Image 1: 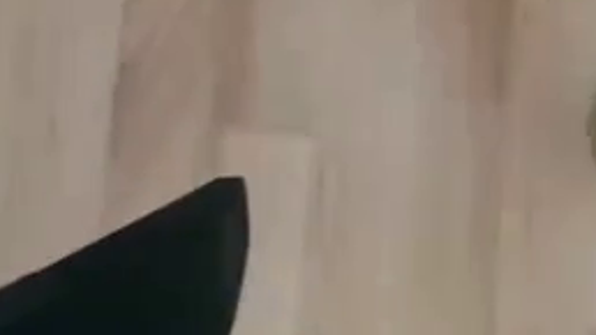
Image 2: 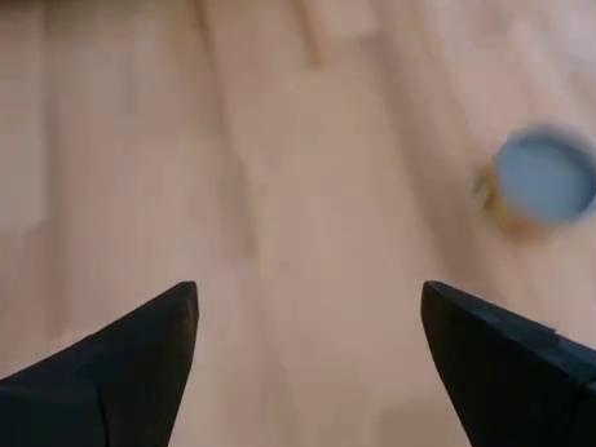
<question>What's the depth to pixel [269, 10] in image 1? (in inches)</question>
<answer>14.5 inches</answer>
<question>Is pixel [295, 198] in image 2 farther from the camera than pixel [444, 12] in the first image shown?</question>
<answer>no</answer>
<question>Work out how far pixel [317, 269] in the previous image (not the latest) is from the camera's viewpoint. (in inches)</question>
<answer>14.3 inches</answer>
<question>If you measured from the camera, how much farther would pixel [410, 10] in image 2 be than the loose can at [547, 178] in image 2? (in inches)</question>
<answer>3.3 inches</answer>
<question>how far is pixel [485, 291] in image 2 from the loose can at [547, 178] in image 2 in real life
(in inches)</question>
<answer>3.1 inches</answer>
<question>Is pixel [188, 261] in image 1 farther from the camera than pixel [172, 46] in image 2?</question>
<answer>no</answer>
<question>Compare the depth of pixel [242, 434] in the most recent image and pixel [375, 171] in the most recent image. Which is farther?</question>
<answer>pixel [375, 171] in the most recent image</answer>
